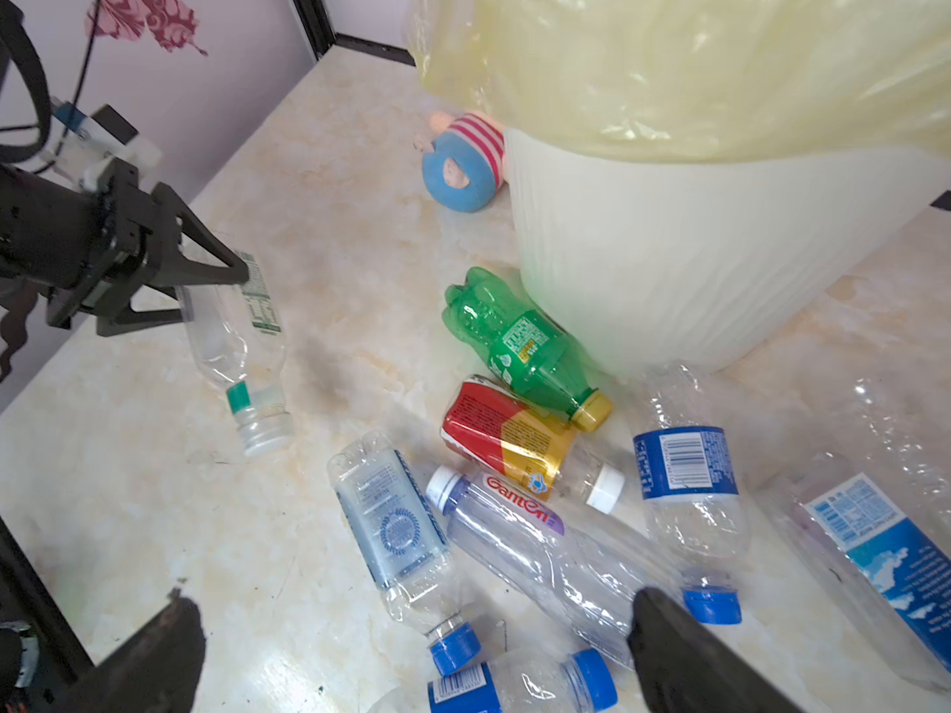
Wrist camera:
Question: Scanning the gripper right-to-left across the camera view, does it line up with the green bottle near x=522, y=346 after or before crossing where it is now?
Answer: before

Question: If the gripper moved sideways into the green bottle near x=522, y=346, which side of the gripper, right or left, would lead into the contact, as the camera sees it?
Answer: right

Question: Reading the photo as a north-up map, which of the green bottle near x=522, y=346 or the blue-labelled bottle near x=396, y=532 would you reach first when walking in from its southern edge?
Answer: the blue-labelled bottle

